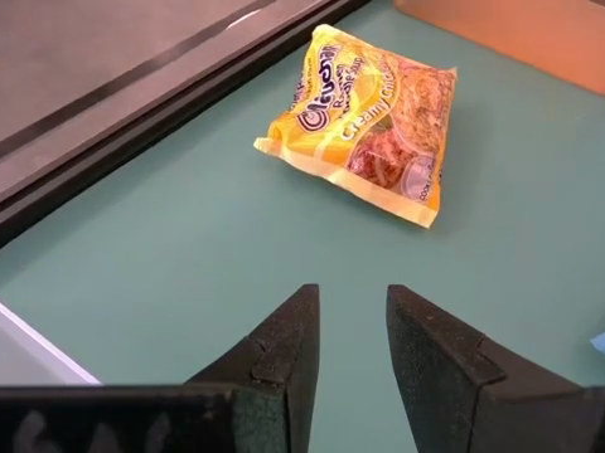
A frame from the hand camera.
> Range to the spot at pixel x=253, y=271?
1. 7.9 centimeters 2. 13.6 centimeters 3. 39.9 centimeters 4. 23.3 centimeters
4
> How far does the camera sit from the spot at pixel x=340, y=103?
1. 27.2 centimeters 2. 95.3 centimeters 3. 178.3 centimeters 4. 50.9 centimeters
1
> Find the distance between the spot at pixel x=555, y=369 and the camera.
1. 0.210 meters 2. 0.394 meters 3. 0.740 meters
1
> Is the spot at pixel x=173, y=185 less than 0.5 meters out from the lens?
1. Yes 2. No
1
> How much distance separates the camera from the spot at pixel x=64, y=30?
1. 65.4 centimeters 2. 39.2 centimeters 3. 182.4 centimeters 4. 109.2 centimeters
3
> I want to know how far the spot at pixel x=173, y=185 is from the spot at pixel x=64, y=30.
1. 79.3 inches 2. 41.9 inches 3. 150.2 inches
1
